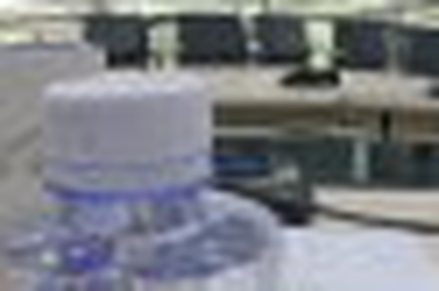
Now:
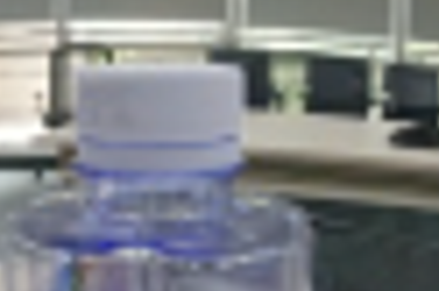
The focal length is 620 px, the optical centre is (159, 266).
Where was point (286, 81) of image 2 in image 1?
[159, 40]
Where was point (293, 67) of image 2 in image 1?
[165, 26]
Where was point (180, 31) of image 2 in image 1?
[54, 3]
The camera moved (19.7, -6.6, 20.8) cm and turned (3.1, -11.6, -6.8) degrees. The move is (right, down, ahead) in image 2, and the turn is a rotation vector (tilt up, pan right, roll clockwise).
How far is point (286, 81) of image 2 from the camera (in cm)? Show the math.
Same point in image 1: (159, 40)
Lens distortion: too large to triangulate
Estimated depth ≈ 451.1 cm
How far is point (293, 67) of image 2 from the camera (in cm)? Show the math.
Same point in image 1: (165, 26)
Lens distortion: too large to triangulate
Estimated depth ≈ 447.7 cm
